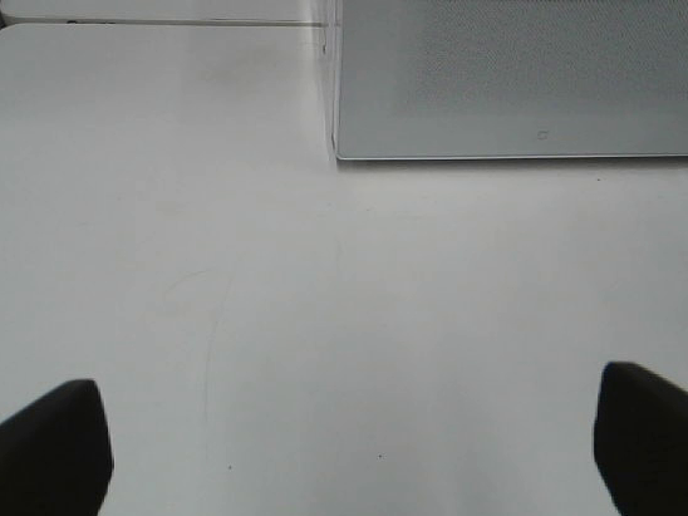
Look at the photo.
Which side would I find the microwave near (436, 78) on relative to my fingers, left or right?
Right.
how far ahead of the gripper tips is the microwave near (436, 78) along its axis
39 cm.
